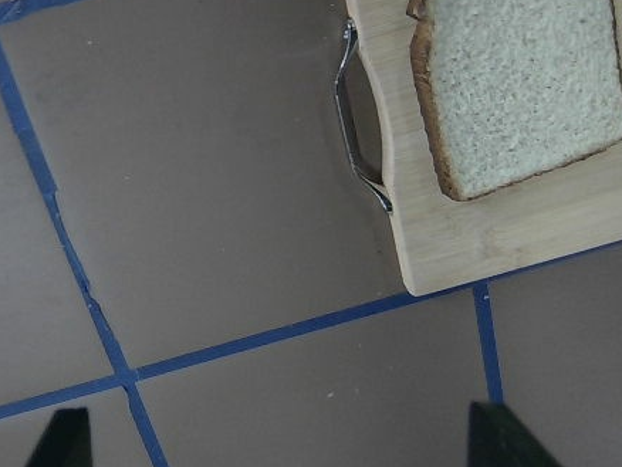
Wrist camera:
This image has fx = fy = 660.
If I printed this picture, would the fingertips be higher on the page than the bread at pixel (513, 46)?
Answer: No.
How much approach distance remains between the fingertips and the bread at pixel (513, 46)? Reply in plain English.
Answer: Estimated 19.7 centimetres.
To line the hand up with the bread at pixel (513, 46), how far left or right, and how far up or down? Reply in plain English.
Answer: 13.6 centimetres right and 10.9 centimetres up, roughly.
